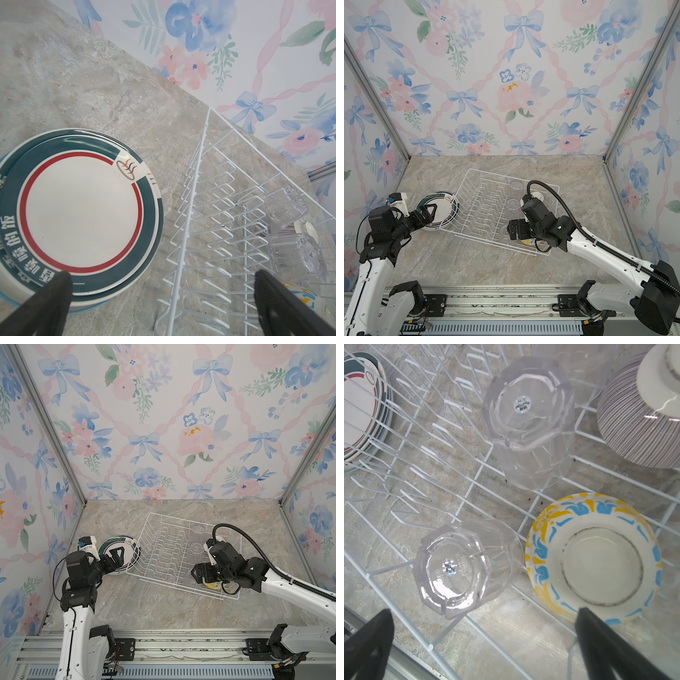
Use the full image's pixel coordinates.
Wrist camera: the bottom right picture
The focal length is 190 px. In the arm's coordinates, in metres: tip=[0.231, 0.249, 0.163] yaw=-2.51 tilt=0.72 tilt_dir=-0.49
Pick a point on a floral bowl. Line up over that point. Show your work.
Floral bowl: pixel (594, 559)
Going straight down, the gripper lands at: (526, 575)
Offset right in the picture ≈ 0.063 m
Offset up in the picture ≈ 0.025 m
Picture right, in the arm's axes = (cos(yaw), sin(yaw)) = (cos(-2.51), sin(-2.51)) = (-0.807, -0.590)
Picture up, in the arm's axes = (-sin(yaw), cos(yaw)) = (0.590, -0.807)
Move = offset right × picture right + offset up × picture up = 0.063 × (-0.807, -0.590) + 0.025 × (0.590, -0.807) = (-0.036, -0.057) m
Target = tip + move = (0.231, 0.249) + (-0.036, -0.057) = (0.195, 0.192) m
Distance to move = √((-0.036)² + (-0.057)²) = 0.067 m
Lined up to begin with (within 0.02 m)? 0.067 ≥ 0.02, so no
